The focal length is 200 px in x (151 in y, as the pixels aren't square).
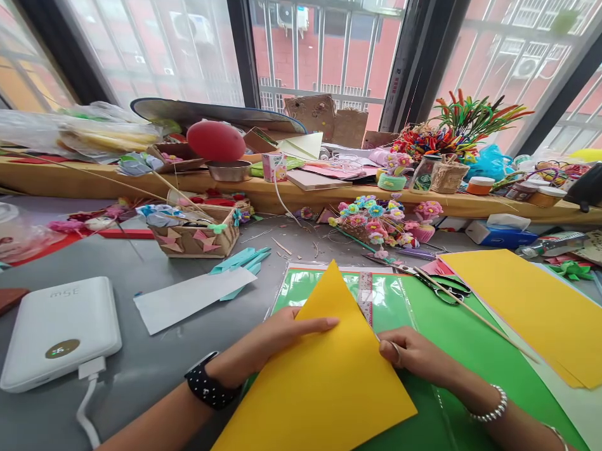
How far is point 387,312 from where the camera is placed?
298mm

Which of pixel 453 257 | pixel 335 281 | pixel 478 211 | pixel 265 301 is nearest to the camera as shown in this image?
pixel 335 281

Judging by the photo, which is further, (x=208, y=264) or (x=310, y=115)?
(x=310, y=115)

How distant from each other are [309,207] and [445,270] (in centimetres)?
40.8

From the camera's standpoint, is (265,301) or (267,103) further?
(267,103)

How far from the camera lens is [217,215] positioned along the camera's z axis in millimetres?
476

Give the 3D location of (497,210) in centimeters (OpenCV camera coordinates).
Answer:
(51.7, -5.2, 42.6)

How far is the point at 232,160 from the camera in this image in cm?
53.0

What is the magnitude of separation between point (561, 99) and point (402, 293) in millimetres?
1286

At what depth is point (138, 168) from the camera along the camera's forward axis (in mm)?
403

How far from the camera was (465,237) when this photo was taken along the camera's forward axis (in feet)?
1.692

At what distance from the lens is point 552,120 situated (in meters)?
0.650

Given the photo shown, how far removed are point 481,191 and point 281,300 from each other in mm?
627

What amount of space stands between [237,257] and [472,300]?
1.467 feet

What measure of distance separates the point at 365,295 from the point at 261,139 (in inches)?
25.33

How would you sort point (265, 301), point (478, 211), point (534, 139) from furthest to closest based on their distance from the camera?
point (534, 139) > point (478, 211) > point (265, 301)

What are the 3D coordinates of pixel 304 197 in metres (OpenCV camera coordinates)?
(0.014, -0.101, 0.543)

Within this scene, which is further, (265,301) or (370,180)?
(370,180)

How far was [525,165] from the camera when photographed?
2.266 feet

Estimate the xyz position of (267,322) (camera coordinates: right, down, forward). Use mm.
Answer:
(-33, 140, 235)

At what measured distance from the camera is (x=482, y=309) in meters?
0.279

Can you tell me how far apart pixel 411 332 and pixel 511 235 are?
0.507 m

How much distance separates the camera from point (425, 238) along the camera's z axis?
1.533 feet
